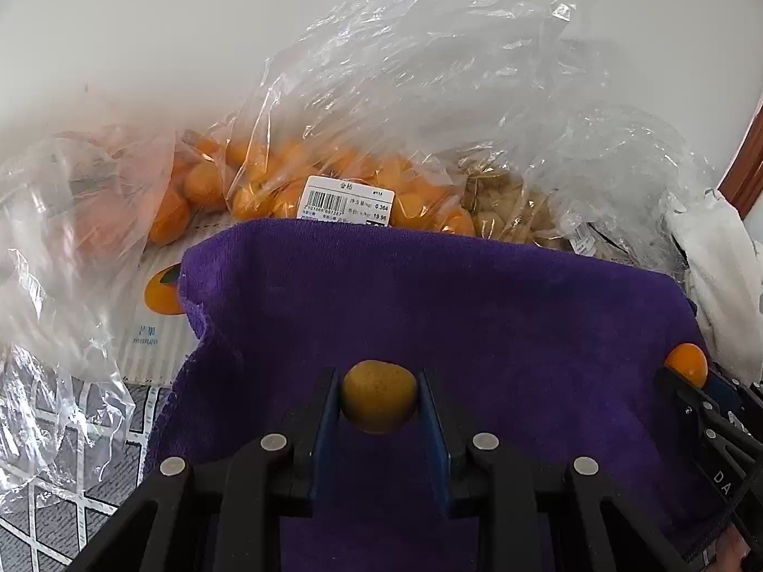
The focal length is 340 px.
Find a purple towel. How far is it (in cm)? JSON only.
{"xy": [438, 307], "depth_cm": 18.6}
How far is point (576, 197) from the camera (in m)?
0.216
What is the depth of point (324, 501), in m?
0.121
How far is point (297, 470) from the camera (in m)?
0.069
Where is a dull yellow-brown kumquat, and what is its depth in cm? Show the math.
Position in the image: (379, 396)
Edge pixels: (372, 434), (383, 361)
Size in pixels = √((383 − 372)² + (434 − 361)²) = 74 px
True size ≈ 2.5 cm
Depth = focal length × true size / size in pixels = 340 × 2.5 / 74 = 11.5 cm
